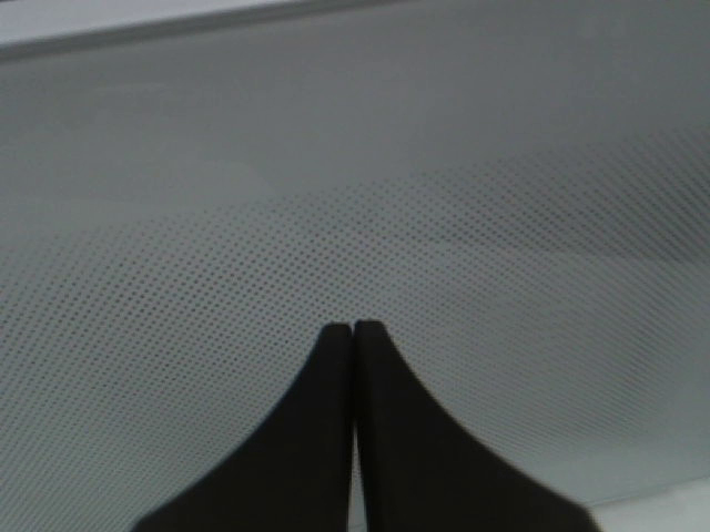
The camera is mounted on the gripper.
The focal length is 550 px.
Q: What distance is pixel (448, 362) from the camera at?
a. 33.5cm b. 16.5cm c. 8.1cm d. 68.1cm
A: a
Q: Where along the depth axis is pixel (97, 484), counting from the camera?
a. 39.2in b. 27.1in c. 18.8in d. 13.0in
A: d
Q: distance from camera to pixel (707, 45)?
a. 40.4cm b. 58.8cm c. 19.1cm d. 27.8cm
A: d
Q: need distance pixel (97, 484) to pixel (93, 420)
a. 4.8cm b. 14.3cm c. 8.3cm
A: a
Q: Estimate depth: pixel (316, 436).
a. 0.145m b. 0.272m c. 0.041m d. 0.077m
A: d
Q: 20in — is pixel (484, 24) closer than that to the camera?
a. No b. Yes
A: b
